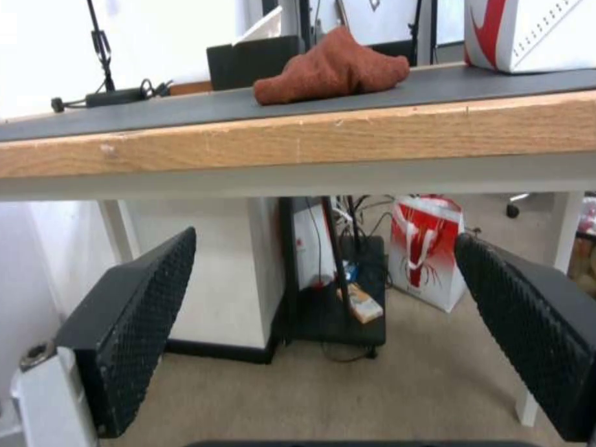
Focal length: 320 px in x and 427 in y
1. Tell me the distance from the viewpoint to the spot at (193, 367). Tell me briefly.
About 117.5 cm.
2. Tell me the distance from the viewpoint to the spot at (383, 180). Tell me briefly.
About 24.8 cm.
3. Tell me the distance from the viewpoint to the spot at (158, 225). Tell me briefly.
About 105.7 cm.
4. Tell me the distance from the viewpoint to the spot at (538, 361). Tell me briefly.
About 8.7 cm.
5. Tell me the distance from the viewpoint to the spot at (364, 76). Tell me briefly.
About 30.8 cm.
6. Tell me the distance from the viewpoint to the spot at (194, 372). Tell me briefly.
About 115.8 cm.
7. How far do you reckon the spot at (383, 180) is from the spot at (364, 76)? Tell me briefly.
Close to 10.2 cm.
